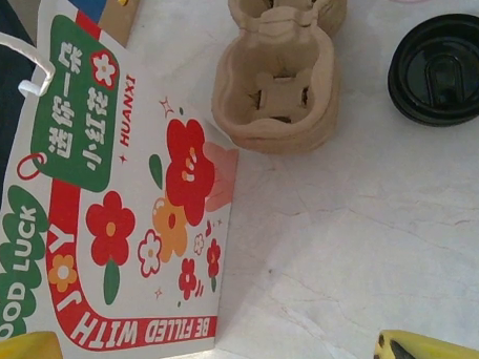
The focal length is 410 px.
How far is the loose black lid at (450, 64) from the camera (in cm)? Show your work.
Actual size ≈ 9.3 cm
Opposite edges: (450, 14), (450, 125)
Size in the image = 125 - 14 = 111 px
Distance from the camera = focal length × actual size / size in the image = 410 × 9.3 / 111 = 34.4 cm
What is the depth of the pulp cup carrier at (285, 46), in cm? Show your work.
Actual size ≈ 9.6 cm
Opposite edges: (231, 42), (335, 51)
Size in the image = √((335 - 231)² + (51 - 42)²) = 104 px
Distance from the camera = focal length × actual size / size in the image = 410 × 9.6 / 104 = 37.8 cm
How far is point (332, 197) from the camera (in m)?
0.395
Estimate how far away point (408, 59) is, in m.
0.361
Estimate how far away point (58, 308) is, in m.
0.217
